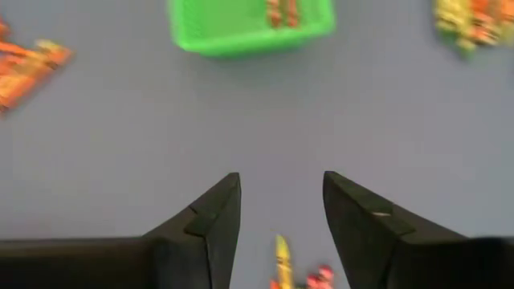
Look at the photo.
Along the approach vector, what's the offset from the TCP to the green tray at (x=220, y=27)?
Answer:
About 0.163 metres
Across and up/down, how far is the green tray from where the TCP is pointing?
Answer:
Left 0.044 metres and up 0.071 metres
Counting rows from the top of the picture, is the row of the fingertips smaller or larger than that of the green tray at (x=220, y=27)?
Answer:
Larger
